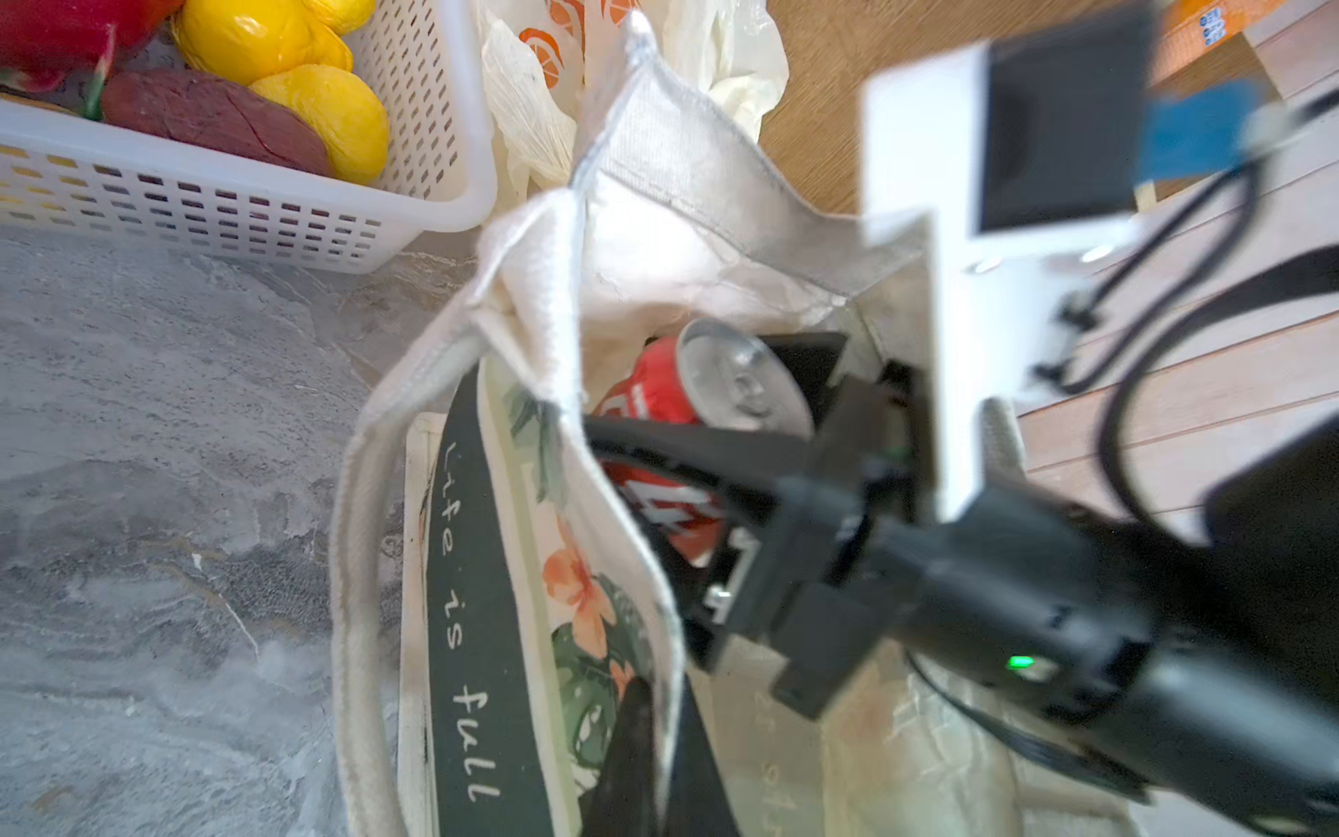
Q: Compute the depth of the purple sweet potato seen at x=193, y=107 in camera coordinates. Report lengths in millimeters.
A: 196
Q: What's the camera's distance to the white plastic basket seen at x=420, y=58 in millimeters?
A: 270
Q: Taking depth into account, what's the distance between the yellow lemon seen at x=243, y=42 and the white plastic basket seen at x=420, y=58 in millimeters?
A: 81
